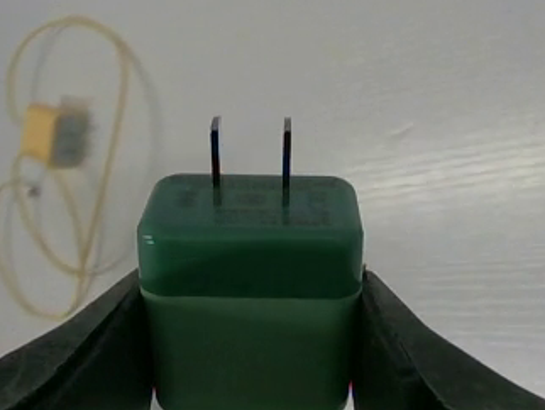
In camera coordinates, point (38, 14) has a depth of fifty-three centimetres.
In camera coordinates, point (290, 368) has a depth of thirteen centimetres.
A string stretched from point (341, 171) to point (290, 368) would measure twenty-two centimetres.
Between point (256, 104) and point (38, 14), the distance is twenty-six centimetres.
